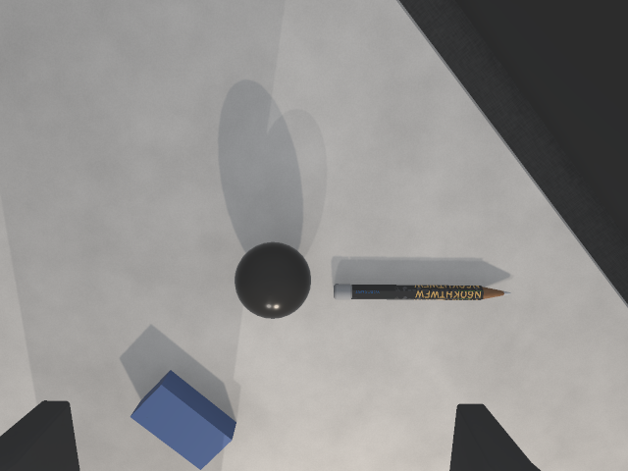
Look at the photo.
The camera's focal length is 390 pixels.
> Is it the block near [184, 420] or the ball near [273, 280] that's farther from the camera?
The farther one is the block.
> Is it the surface at [276, 282] or the pencil near [414, 291] that's farther from the camera?
The farther one is the pencil near [414, 291].
> Is it the surface at [588, 5] or the surface at [159, 106] that's farther from the camera?
The farther one is the surface at [588, 5].
> Is it the surface at [129, 329] or the surface at [464, 70] that's farther from the camera?
The farther one is the surface at [464, 70].
> Estimate how far from the lens the surface at [253, 357] is.
The surface at [253, 357] sits about 25.5 cm away.
> Find the distance between the surface at [77, 17] and the camera.
About 21.1 cm.
> The pencil near [414, 291] to the surface at [159, 106], how far?
18.3 cm or so.
